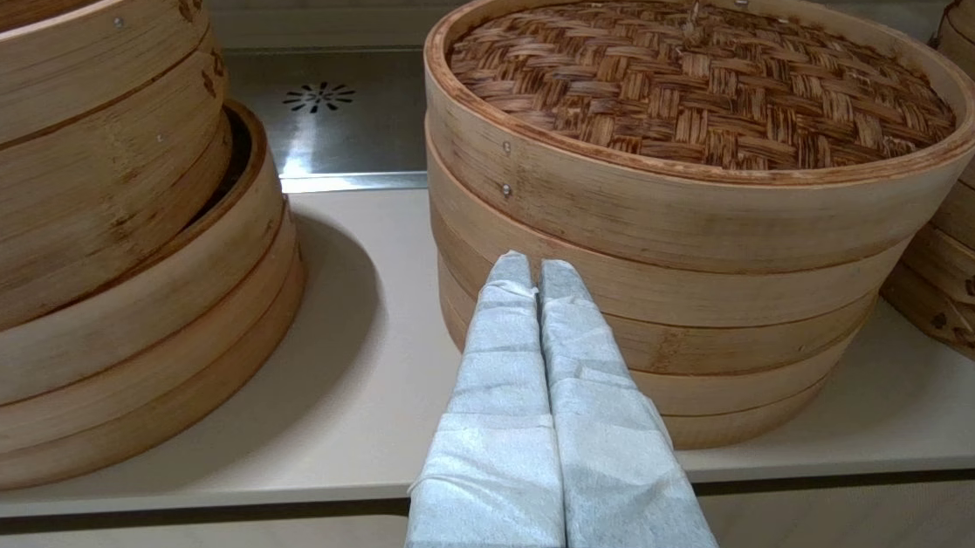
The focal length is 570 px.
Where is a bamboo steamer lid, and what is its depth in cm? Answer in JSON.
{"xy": [696, 83], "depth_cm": 26.2}
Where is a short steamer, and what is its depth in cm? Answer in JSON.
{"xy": [675, 324], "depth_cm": 25.8}
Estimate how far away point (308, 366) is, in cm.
35.0
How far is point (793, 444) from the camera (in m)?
0.320
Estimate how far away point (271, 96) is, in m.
0.652
